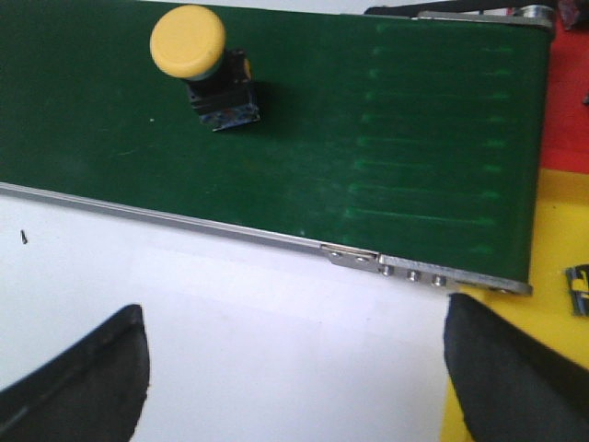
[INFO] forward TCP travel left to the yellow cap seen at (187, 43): 5 inches
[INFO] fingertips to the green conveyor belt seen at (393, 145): 2 inches right; 1 inch up; 7 inches forward
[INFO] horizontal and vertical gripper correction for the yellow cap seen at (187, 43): 2 inches left; 3 inches up
